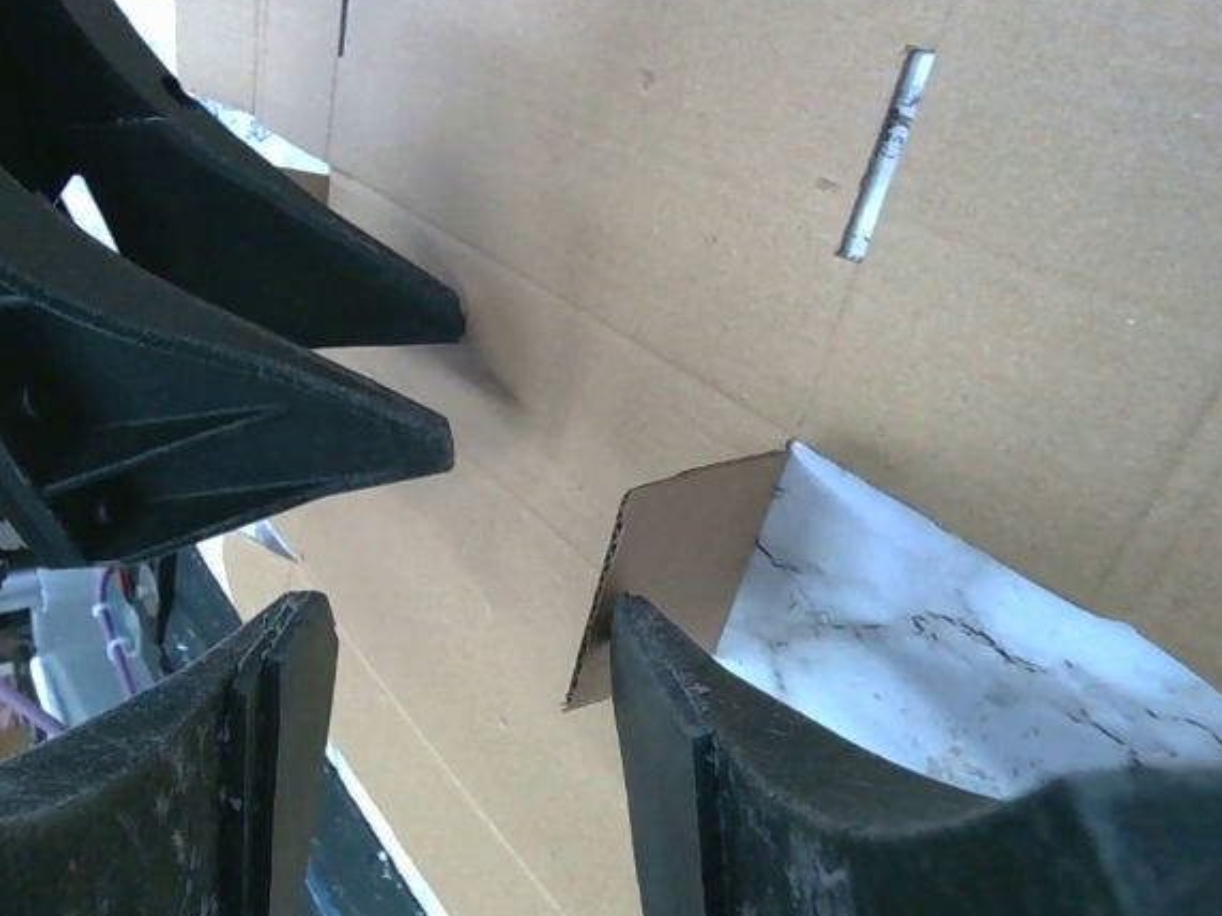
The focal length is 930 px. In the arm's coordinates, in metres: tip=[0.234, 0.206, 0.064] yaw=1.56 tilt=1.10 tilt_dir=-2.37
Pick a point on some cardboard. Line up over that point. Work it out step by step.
Cardboard: pixel (1098, 358)
Where the gripper would land: (697, 558)
Error right in the picture ≈ 0.068 m
Error up in the picture ≈ 0.040 m
Picture right, in the arm's axes = (cos(yaw), sin(yaw)) = (cos(1.56), sin(1.56)) = (0.011, 1.000)
Picture up, in the arm's axes = (-sin(yaw), cos(yaw)) = (-1.000, 0.011)
Move = error right * picture right + error up * picture up = 0.068 * (0.011, 1.000) + 0.040 * (-1.000, 0.011) = (-0.039, 0.068) m
New position = tip + move = (0.234, 0.206) + (-0.039, 0.068) = (0.195, 0.274) m
Distance to move = sqrt((-0.039)^2 + 0.068^2) = 0.078 m
Lined up to begin with (within 0.02 m)? 0.078 >= 0.02, so no
